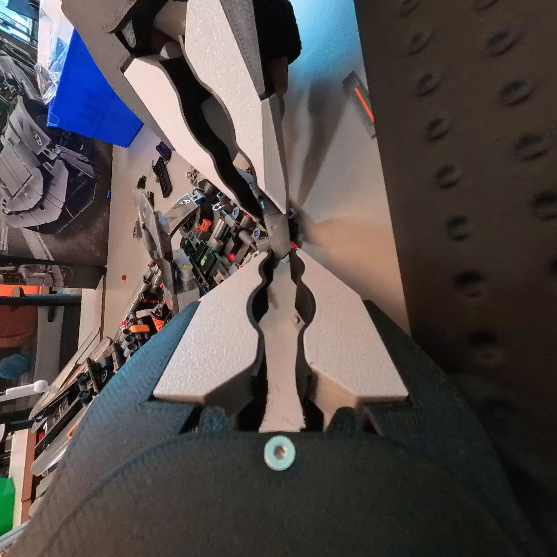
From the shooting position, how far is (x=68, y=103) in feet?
1.130

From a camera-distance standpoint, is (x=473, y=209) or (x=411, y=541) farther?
(x=473, y=209)

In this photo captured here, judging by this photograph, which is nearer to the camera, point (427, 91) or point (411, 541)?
point (411, 541)

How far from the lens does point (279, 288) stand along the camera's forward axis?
18.1cm

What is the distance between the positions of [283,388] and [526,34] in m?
0.197

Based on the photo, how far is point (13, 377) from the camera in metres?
0.985

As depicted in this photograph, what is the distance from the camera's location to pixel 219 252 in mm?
212

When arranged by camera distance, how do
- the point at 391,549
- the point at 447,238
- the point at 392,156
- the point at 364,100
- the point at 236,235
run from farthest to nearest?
the point at 236,235, the point at 364,100, the point at 392,156, the point at 447,238, the point at 391,549

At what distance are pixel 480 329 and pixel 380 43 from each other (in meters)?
0.141

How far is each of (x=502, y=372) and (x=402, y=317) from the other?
45 millimetres

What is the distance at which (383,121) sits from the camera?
0.409 ft

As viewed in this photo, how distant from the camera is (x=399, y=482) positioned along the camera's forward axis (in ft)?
0.147

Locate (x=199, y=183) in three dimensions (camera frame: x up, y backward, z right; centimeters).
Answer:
(8.5, -22.6, -7.0)

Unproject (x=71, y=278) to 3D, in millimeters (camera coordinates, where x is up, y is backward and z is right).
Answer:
(-1, -451, -366)

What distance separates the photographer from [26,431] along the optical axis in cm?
127.0

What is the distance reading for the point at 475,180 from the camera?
93mm

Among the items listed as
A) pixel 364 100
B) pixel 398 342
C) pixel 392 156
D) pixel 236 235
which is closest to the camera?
pixel 398 342

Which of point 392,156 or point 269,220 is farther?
point 269,220

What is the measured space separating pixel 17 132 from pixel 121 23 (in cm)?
47.1

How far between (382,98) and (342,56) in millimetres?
66

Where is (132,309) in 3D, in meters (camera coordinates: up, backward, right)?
(-0.028, -0.236, -0.135)

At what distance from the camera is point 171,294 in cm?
14.7

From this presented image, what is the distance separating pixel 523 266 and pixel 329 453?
0.087 meters
